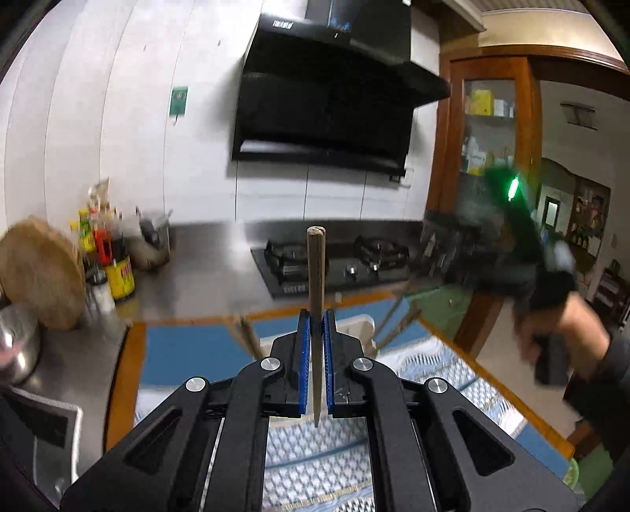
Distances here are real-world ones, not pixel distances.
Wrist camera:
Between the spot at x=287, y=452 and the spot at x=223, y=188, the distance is 977 millimeters.
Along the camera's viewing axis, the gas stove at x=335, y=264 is 989 millimeters out.
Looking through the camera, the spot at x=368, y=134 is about 1049 millimeters away.
